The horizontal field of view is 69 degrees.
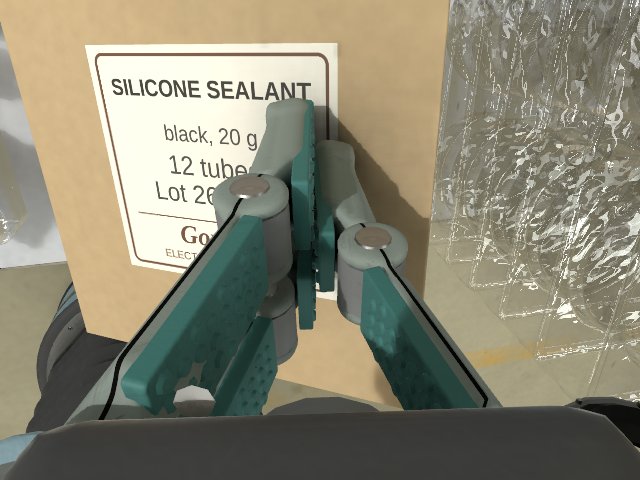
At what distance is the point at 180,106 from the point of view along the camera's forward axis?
15.7 cm

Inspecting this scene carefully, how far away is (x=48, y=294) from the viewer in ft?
3.823

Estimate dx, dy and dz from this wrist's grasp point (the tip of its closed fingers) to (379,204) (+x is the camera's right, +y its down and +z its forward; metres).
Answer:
(0.021, 0.002, 0.015)

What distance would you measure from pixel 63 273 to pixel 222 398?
124.0 centimetres

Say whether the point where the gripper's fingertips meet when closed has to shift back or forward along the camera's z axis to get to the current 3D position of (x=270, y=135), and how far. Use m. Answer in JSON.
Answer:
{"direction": "back", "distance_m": 0.020}

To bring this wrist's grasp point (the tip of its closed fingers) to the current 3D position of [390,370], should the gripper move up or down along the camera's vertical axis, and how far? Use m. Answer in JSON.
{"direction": "down", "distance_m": 0.038}

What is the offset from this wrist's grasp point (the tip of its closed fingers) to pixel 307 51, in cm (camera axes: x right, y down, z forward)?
(-0.2, -4.2, 0.3)

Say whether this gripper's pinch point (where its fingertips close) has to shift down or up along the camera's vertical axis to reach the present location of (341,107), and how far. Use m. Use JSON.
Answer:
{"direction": "up", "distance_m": 0.026}

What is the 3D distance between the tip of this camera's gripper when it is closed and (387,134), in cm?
2.9

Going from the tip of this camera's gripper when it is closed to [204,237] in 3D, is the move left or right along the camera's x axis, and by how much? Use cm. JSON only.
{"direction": "left", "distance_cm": 4.2}

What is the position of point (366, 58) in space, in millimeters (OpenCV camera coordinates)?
(13, -51, 130)

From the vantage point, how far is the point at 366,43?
12.9 cm

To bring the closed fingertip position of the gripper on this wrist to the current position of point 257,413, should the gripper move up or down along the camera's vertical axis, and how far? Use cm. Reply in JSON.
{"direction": "down", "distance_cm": 4.9}

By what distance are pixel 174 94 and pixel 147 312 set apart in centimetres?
9.9

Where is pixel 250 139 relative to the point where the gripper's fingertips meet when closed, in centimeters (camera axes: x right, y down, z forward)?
(-2.1, -2.0, 2.1)

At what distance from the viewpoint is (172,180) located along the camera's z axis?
6.72 inches

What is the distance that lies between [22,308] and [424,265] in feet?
4.240

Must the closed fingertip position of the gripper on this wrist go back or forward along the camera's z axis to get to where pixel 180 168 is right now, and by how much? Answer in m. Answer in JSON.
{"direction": "forward", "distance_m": 0.035}

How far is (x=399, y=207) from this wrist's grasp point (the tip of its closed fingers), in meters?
0.030

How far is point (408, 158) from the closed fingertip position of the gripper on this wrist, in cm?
3.1
